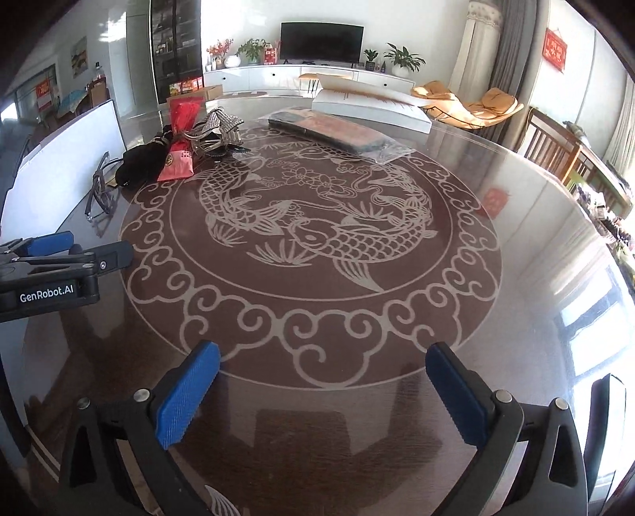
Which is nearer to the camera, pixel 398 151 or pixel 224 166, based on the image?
pixel 224 166

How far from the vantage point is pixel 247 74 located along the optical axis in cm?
200.7

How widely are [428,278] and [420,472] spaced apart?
120mm

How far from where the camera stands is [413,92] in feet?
4.929

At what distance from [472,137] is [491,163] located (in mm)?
140

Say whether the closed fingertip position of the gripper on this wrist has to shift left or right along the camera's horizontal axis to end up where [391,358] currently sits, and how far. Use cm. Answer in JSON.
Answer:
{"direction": "right", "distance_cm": 3.6}

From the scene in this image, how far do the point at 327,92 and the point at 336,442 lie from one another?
1.664ft

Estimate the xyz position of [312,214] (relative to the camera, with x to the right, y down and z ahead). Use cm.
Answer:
(-0.7, -4.4, 18.3)

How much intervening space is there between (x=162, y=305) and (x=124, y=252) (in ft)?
0.177

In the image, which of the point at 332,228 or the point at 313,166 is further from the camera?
the point at 313,166

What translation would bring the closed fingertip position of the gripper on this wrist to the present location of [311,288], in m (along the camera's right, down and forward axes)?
(-0.007, -0.027, 0.014)

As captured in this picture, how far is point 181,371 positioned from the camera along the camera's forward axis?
79mm

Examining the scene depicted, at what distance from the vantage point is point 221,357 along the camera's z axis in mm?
113

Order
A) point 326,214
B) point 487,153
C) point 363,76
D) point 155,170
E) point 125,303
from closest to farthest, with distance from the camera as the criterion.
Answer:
1. point 125,303
2. point 326,214
3. point 155,170
4. point 487,153
5. point 363,76

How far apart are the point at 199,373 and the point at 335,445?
69 mm

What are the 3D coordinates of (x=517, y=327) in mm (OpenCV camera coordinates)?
(145, 41, 134)

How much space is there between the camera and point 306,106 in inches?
14.80

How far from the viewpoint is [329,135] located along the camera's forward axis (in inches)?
10.10

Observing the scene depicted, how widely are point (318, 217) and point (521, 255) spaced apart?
0.202 m

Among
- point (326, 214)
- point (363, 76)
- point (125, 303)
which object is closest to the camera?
point (125, 303)

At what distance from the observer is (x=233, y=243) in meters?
0.160

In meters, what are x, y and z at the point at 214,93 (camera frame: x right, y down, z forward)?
(-1.216, -2.029, 2.026)

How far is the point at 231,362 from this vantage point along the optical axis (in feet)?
0.369

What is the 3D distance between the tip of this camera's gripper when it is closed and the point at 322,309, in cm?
1.7

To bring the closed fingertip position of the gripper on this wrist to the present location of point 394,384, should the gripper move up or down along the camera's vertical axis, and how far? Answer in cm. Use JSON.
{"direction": "down", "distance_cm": 2.1}

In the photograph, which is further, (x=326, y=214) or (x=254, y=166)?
(x=254, y=166)

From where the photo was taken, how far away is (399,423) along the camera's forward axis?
0.325 feet
